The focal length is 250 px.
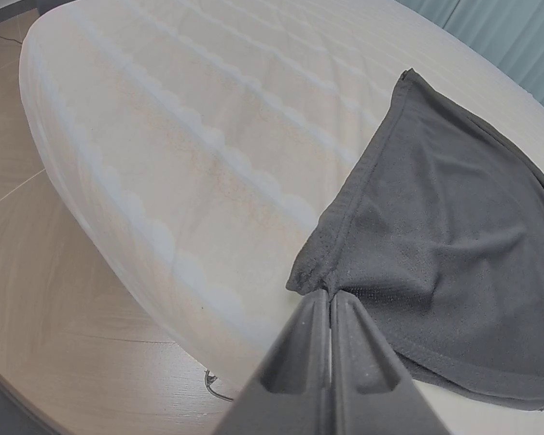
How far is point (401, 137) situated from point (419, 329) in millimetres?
185

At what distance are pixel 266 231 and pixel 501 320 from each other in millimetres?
189

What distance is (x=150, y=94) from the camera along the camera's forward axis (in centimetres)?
19.9

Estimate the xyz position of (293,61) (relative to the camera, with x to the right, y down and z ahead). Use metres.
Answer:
(0.020, -0.188, 0.268)

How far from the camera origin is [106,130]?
0.178 metres

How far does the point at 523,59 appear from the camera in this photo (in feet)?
2.457

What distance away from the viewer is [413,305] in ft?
0.450

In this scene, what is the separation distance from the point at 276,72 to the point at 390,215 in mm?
198

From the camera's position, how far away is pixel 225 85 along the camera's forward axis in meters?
0.221

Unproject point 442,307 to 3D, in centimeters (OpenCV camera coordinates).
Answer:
(10.7, 6.4, 13.8)

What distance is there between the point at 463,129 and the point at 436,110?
49 millimetres

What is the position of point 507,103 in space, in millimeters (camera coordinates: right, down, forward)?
(636, -293, 438)

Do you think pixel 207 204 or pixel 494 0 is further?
pixel 494 0

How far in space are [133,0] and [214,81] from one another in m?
0.256

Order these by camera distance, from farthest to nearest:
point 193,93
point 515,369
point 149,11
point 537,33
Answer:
point 537,33, point 149,11, point 193,93, point 515,369

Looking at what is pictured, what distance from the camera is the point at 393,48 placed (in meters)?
0.385

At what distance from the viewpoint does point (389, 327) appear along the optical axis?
13.1cm

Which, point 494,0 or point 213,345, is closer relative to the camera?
point 213,345

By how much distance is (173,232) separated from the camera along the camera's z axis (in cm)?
15.6

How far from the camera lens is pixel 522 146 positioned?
0.308m

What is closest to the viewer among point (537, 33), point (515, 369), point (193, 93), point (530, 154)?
point (515, 369)

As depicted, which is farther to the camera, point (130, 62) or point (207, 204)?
point (130, 62)

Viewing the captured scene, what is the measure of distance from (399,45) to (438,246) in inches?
19.70
